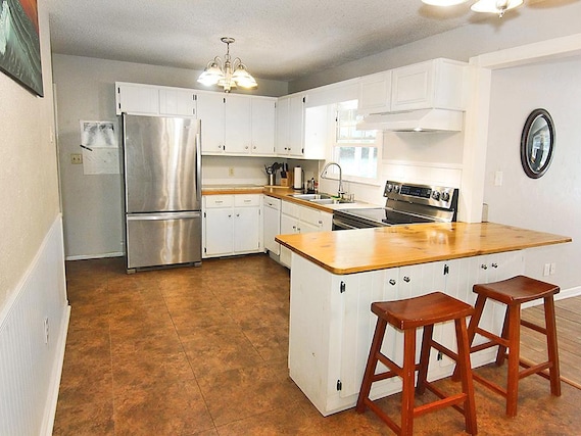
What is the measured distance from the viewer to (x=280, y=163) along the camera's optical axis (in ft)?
19.5

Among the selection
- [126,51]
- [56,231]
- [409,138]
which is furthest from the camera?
[126,51]

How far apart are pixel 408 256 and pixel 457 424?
873 millimetres

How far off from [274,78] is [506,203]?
3561 millimetres

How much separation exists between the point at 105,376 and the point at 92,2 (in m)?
2.55

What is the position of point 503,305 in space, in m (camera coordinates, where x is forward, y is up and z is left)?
(2.66, -0.56, -1.37)

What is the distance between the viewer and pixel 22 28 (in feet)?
5.58

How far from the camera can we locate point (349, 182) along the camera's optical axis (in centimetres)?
455

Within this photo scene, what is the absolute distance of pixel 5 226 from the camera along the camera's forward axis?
4.47ft

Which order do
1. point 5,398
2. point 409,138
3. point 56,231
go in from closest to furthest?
point 5,398, point 56,231, point 409,138

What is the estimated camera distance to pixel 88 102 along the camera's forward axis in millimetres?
4829

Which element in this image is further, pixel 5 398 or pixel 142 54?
pixel 142 54

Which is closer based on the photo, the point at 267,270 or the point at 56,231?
the point at 56,231

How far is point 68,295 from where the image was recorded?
380cm

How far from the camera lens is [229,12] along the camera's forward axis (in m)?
3.06

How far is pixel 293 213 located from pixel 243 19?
2033 millimetres

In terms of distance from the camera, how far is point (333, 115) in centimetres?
484

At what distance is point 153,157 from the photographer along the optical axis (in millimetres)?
4408

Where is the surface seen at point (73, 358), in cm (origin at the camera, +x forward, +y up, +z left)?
(267, -90, 139)

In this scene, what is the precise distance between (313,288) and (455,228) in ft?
4.50

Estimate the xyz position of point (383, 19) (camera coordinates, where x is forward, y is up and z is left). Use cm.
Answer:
(315, 150, -71)

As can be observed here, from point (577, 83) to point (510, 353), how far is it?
2838mm

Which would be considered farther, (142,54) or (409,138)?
(142,54)
